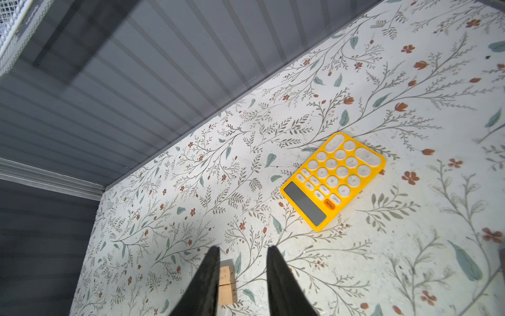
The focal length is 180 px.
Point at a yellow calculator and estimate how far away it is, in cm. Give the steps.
Pixel: (344, 165)
Edge pixels: (297, 211), (364, 145)
Apparent size = √((364 − 297)² + (211 − 145)²) = 94 px
True size ≈ 13.9 cm
Distance = focal length × true size ÷ apparent size = 180 × 13.9 ÷ 94 = 26.6 cm
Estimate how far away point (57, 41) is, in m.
0.353
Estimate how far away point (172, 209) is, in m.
0.460
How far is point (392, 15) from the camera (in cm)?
33.7
